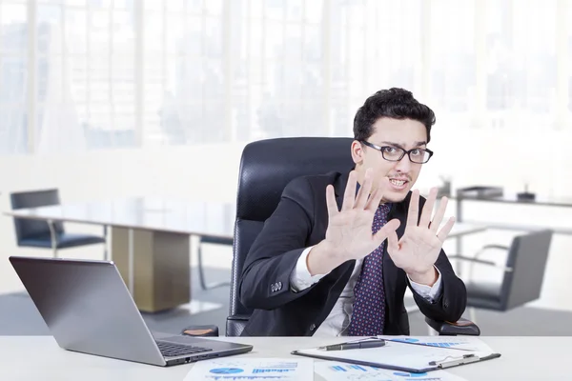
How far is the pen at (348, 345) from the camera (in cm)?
211.3
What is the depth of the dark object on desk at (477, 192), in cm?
797.3
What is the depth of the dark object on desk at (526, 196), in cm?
771.9
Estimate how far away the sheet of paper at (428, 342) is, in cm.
222.3
